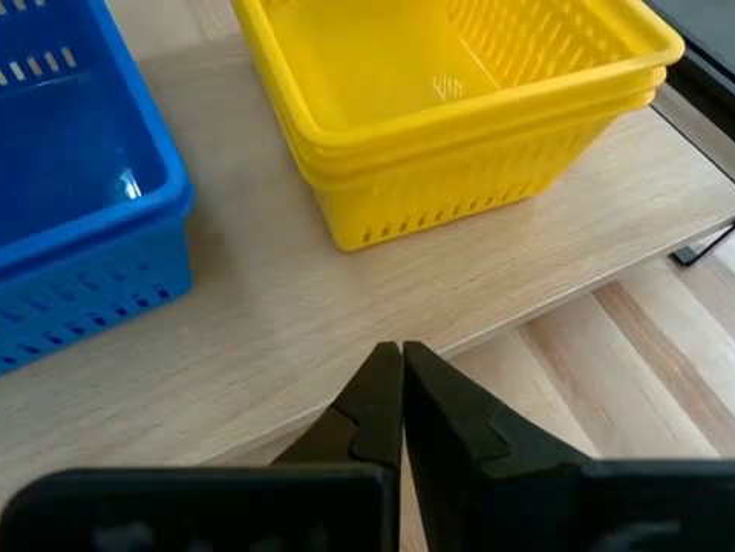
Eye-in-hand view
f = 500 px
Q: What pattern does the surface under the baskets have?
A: A light wood grain
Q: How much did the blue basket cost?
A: I can't tell from the photo how much the blue basket cost.
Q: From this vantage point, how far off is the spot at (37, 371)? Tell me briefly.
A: Close to 16.1 cm.
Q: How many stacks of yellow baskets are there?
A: There is one stack of yellow baskets.
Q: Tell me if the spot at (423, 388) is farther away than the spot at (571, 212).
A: No.
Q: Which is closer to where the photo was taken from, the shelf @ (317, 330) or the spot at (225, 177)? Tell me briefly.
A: The shelf @ (317, 330) is closest.
